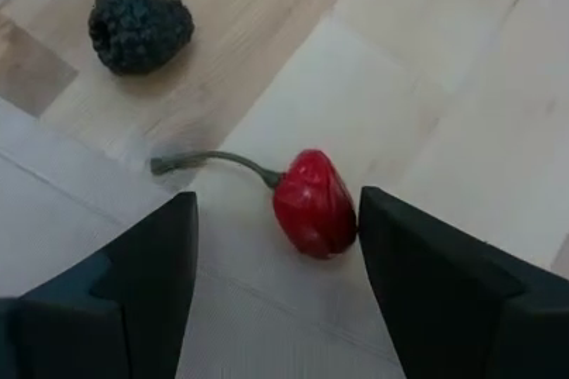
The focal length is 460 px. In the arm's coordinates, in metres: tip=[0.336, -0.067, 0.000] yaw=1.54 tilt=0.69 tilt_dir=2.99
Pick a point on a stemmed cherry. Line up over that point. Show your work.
Stemmed cherry: at (311, 200)
Going straight down, the gripper lands at: (276, 209)
Error right in the picture ≈ 0.007 m
Error up in the picture ≈ 0.001 m
Picture right, in the arm's axes = (cos(yaw), sin(yaw)) = (cos(1.54), sin(1.54)) = (0.031, 1.000)
Picture up, in the arm's axes = (-sin(yaw), cos(yaw)) = (-1.000, 0.031)
Move = error right * picture right + error up * picture up = 0.007 * (0.031, 1.000) + 0.001 * (-1.000, 0.031) = (-0.001, 0.007) m
Target = tip + move = (0.336, -0.067) + (-0.001, 0.007) = (0.335, -0.060) m
Distance to move = sqrt((-0.001)^2 + 0.007^2) = 0.007 m
Lined up already (within 0.02 m)? 0.007 < 0.02, so yes
